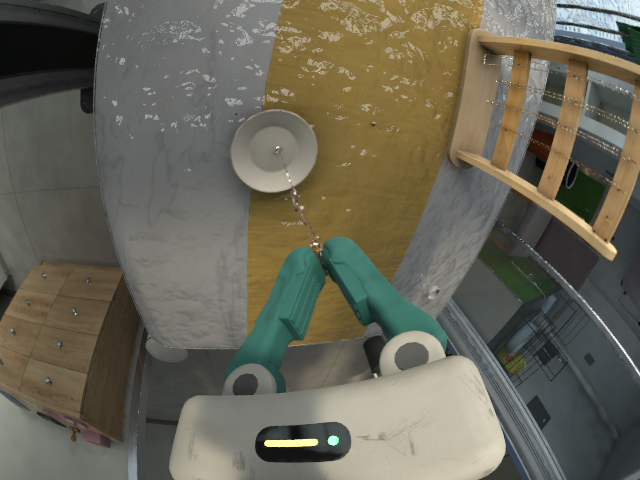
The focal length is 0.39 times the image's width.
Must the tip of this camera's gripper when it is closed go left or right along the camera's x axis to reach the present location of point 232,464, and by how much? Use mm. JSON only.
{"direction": "left", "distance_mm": 19}

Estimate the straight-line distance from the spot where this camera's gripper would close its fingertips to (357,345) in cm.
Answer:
234.8

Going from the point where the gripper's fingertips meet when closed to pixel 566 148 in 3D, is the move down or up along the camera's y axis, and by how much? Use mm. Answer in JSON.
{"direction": "up", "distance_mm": 125}

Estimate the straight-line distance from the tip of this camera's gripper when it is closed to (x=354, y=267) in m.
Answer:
0.028

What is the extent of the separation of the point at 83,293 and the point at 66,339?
0.964 feet

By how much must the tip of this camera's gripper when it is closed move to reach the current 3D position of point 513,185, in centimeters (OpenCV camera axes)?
(26.9, -8.6, 14.5)

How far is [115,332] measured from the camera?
34.73 inches

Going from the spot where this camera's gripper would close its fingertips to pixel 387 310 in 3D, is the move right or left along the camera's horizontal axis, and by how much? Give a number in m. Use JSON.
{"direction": "right", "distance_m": 0.020}

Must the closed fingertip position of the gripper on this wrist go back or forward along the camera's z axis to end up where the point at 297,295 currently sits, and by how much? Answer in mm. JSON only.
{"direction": "back", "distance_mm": 27}

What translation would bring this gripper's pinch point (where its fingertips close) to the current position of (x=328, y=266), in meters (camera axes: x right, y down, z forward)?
(0.002, 0.002, -0.012)

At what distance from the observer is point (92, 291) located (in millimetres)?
876

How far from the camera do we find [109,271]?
3.344 feet

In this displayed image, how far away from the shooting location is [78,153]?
0.713 meters

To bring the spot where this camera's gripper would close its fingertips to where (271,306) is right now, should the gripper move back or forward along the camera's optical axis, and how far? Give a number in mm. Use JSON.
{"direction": "back", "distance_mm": 27}

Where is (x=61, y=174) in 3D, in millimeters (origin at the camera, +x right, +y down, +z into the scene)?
(-1289, -327, 719)

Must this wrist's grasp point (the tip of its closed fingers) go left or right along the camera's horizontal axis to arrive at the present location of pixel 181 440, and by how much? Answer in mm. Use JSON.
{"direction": "left", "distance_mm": 34}

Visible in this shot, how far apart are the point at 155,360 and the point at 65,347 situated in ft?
4.194

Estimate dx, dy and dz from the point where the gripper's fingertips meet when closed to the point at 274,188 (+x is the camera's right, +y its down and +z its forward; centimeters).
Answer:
(-6.2, -7.7, 19.5)

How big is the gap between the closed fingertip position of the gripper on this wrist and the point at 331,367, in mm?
2623

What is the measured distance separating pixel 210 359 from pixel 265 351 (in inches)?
85.96
